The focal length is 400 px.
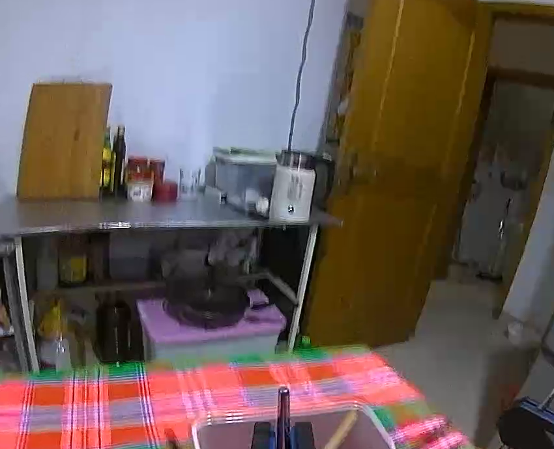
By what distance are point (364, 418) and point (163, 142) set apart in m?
1.45

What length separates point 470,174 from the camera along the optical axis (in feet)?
10.81

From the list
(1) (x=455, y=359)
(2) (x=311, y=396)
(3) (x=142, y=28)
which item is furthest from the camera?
(1) (x=455, y=359)

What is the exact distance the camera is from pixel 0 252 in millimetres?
924

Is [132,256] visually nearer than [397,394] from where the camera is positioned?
No

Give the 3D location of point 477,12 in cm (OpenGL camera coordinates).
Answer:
(97.1, 116.1, -166.2)

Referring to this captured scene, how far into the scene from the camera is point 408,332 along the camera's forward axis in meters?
2.17

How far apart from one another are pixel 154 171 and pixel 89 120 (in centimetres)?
33.9

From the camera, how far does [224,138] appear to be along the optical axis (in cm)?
167.7

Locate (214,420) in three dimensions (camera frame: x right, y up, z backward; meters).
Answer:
(-0.048, -0.142, -0.266)

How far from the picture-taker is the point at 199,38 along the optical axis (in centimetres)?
149.8

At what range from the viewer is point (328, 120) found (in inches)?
74.42

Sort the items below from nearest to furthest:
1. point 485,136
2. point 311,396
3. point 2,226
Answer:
point 311,396
point 2,226
point 485,136

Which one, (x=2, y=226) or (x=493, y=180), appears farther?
(x=493, y=180)

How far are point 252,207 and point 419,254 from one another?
97.4 cm

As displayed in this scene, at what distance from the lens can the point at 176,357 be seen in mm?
1296

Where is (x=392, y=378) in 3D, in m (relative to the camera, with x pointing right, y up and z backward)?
(0.187, -0.242, -0.591)

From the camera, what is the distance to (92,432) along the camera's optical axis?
387 millimetres

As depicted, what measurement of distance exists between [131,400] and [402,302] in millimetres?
1800

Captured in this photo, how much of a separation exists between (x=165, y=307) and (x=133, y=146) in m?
0.65

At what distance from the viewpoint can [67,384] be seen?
0.46m

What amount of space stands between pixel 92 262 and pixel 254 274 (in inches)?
26.90

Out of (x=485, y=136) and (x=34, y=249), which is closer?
(x=34, y=249)
